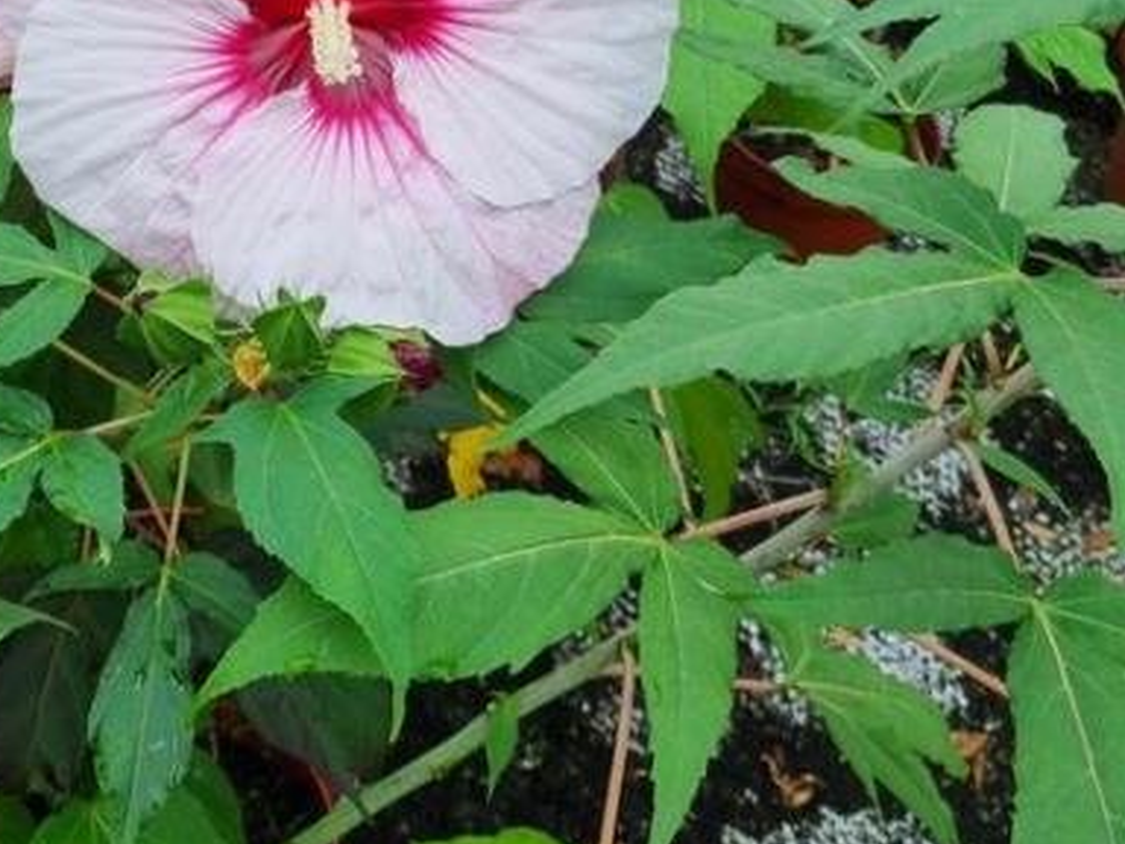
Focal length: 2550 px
distance camera the light pink petal seen at (555,36)
A: 69.4 cm
B: 148.8 cm
C: 319.0 cm
D: 32.4 cm
Answer: A
